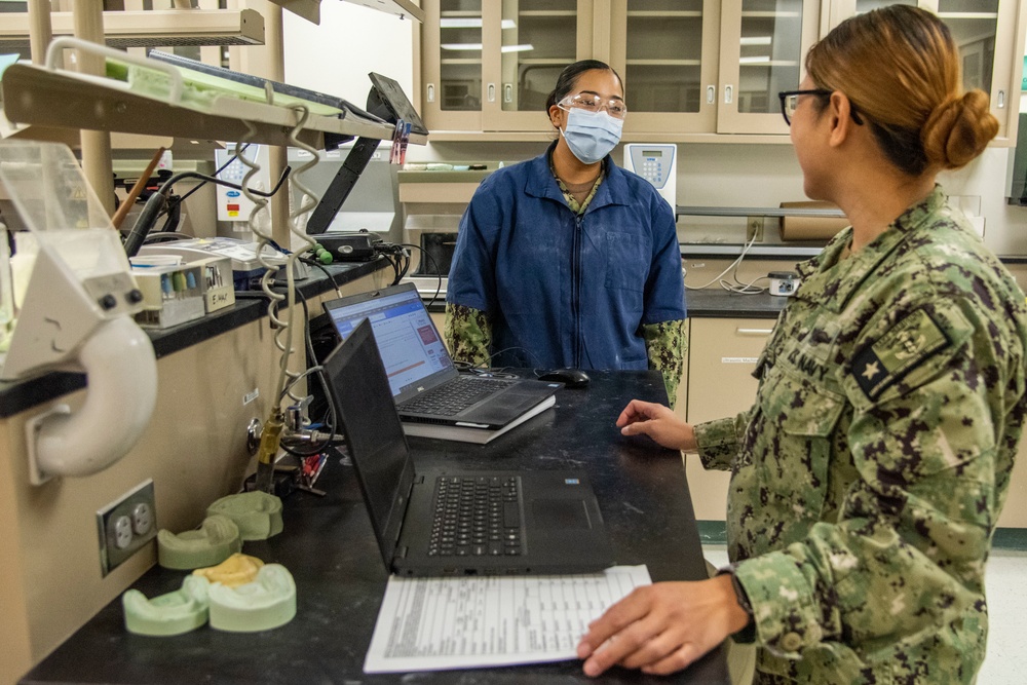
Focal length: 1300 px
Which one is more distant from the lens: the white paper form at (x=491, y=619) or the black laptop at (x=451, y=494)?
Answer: black laptop
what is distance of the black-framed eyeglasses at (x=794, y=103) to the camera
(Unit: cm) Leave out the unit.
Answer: 143.0
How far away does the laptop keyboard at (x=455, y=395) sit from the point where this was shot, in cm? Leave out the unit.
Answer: 187.1
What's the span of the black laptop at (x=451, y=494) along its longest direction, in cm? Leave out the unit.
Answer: 36.1
